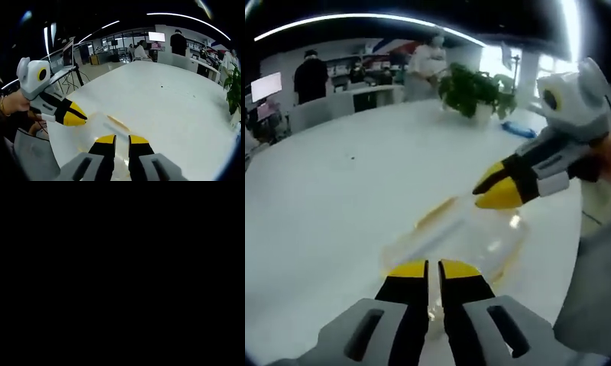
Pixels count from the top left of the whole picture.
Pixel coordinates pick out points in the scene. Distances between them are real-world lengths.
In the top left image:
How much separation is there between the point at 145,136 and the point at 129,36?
220.70 inches

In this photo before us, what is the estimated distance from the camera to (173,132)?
0.191m

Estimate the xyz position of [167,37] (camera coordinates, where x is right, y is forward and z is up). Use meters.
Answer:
(2.438, 2.752, 3.058)

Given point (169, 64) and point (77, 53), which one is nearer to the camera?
point (169, 64)

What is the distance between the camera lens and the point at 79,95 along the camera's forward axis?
0.452m

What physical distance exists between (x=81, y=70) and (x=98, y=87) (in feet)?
14.087

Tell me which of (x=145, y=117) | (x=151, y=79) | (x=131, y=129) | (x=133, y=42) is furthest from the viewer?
(x=133, y=42)

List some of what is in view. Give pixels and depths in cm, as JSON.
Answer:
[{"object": "container", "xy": [107, 126], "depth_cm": 25.6}]

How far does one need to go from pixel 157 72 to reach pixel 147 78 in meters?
0.142

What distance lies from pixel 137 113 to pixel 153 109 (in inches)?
2.64

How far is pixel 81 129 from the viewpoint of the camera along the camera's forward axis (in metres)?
0.251

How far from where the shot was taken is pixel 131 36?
4069 millimetres

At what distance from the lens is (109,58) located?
14.620 ft

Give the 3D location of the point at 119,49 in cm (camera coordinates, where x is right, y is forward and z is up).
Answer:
(-10.3, 443.0, 291.8)

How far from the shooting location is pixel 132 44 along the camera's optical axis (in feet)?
13.897

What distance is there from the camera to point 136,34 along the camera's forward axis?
3840 mm

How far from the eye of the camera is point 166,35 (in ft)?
9.027

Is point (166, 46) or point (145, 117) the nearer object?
point (145, 117)
